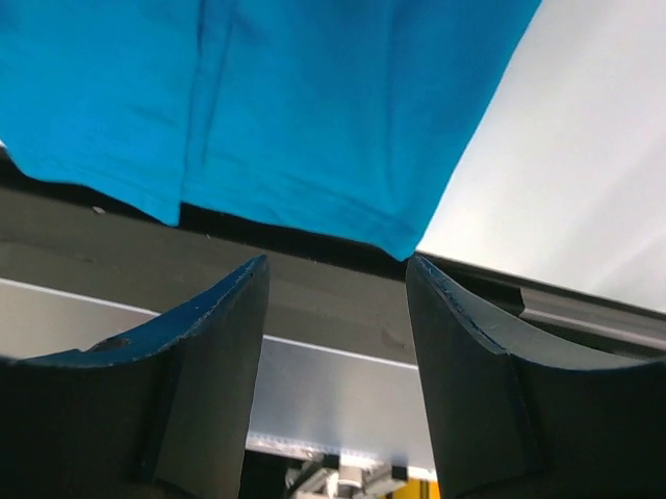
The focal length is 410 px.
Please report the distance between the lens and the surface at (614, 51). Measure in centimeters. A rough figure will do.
17 centimeters
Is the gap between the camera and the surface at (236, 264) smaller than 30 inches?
yes
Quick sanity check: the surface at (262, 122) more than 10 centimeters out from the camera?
yes
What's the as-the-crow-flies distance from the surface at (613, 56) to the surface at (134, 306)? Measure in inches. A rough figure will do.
15 inches
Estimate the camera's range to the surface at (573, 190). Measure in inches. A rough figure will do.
9 inches
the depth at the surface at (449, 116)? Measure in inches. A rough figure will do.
8 inches
